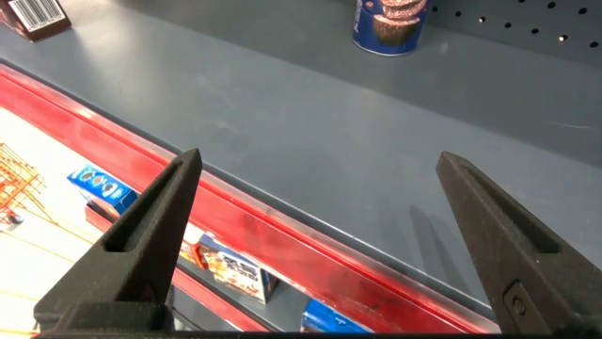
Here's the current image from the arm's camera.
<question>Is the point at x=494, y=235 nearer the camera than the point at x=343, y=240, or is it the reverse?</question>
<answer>the point at x=494, y=235</answer>
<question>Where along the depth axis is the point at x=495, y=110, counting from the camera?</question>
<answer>9.3 in</answer>
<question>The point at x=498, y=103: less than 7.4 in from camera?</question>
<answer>no</answer>
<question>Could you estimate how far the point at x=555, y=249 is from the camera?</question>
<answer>3.1 in</answer>
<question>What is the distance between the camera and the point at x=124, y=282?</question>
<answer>2.7 in</answer>
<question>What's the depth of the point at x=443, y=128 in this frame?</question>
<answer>8.7 in</answer>
